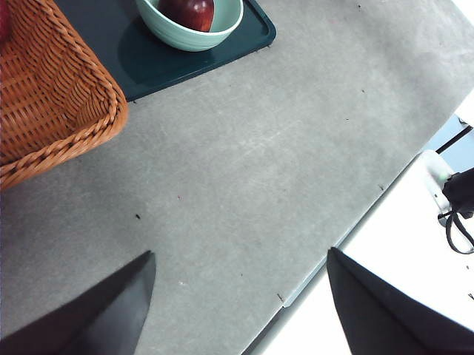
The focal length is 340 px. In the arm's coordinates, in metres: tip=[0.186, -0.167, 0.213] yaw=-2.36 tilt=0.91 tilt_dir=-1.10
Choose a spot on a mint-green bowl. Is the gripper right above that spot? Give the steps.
Mint-green bowl: pixel (180, 37)
Going straight down, the gripper lands at: (159, 315)
Offset right in the picture ≈ -0.018 m, ignoring height (the point only appears right of the landing spot because of the viewpoint)
Offset up in the picture ≈ 0.259 m
Picture right, in the arm's axes = (cos(yaw), sin(yaw)) = (cos(-2.36), sin(-2.36)) = (-0.710, -0.704)
Picture up, in the arm's axes = (-sin(yaw), cos(yaw)) = (0.704, -0.710)
Move = offset right * picture right + offset up * picture up = -0.018 * (-0.710, -0.704) + 0.259 * (0.704, -0.710) = (0.195, -0.171) m
Goal = tip + move = (0.186, -0.167) + (0.195, -0.171) = (0.381, -0.338) m
Distance to move = sqrt(0.195^2 + (-0.171)^2) = 0.259 m
Lined up (within 0.02 m)? 0.259 >= 0.02, so no
